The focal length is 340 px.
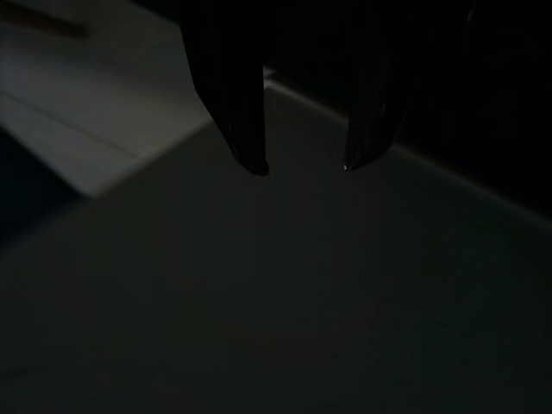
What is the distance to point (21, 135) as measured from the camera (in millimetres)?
809

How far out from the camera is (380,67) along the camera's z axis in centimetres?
7.2

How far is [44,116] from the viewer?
0.785 meters
